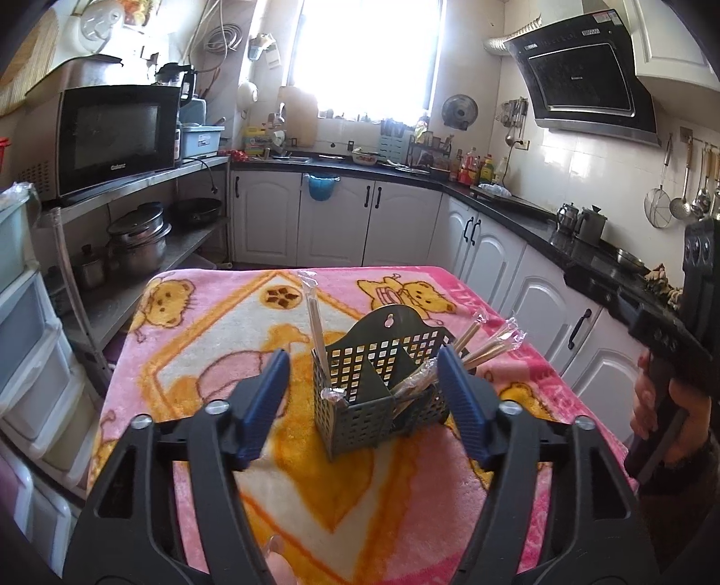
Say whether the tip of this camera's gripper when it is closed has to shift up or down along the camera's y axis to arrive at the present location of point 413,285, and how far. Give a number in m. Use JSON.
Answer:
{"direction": "up", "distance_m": 0.038}

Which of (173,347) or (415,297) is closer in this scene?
(173,347)

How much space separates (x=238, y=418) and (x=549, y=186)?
1.787 m

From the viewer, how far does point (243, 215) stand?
4.970 ft

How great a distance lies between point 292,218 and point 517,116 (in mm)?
1731

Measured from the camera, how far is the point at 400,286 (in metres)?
0.682

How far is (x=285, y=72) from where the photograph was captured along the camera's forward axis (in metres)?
1.555

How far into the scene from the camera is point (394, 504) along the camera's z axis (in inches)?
9.33

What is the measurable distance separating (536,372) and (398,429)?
1.068ft

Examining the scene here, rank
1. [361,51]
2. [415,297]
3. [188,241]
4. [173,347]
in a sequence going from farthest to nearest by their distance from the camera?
[361,51]
[188,241]
[415,297]
[173,347]

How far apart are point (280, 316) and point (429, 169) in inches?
64.26

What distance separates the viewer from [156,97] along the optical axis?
468mm

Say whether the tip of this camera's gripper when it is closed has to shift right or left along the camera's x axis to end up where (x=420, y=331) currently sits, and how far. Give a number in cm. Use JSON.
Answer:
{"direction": "right", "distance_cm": 7.5}

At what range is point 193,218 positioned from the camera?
3.813 ft

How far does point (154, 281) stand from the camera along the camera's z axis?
50.8 cm

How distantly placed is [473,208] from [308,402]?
117.4cm

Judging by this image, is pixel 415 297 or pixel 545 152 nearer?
pixel 415 297

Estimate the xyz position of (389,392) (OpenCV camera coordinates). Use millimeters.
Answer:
(29, 104, 261)

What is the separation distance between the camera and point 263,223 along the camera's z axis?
1.550 metres

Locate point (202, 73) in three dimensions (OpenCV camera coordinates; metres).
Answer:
(-0.984, -1.341, 1.137)

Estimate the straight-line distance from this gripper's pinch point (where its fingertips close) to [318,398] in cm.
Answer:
18.3

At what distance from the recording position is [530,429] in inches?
2.49

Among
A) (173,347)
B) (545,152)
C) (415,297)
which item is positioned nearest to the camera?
(173,347)

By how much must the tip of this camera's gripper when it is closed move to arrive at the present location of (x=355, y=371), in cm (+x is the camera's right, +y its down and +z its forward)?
(-0.4, 6.6, 19.1)

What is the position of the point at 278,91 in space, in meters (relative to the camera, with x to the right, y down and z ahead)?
(-0.594, -1.434, 1.598)

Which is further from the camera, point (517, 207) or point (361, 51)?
point (361, 51)

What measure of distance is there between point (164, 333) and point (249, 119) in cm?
186.7
